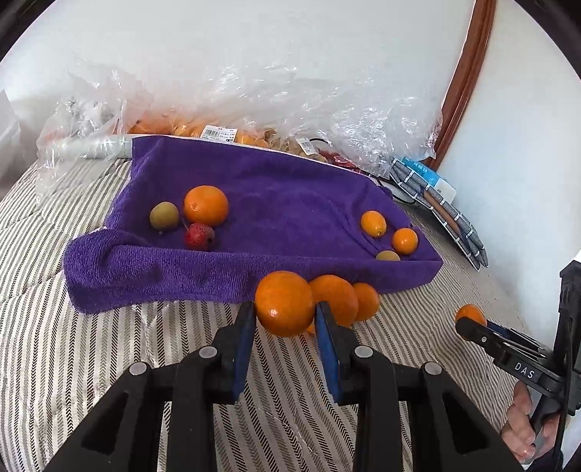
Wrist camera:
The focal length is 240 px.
Please report how much more distance separates the camera from pixel (430, 215) than from pixel (294, 426). Roughly is fine.
40 centimeters
Which is at less depth: pixel (142, 268) or pixel (323, 240)?
pixel (142, 268)
From where this photo was taken, how far away is pixel (347, 99)? Roughly is fine.
40 centimeters
Please tell me the depth of pixel (409, 111) as seen from the camera. Roughly is fine.
35 centimeters
Estimate how far pixel (347, 99) lies from pixel (430, 215) in the physical scene. Roughly is fine.
33 centimeters
What's the depth of pixel (320, 170) in this frame? Roughly is fine.
34 centimeters
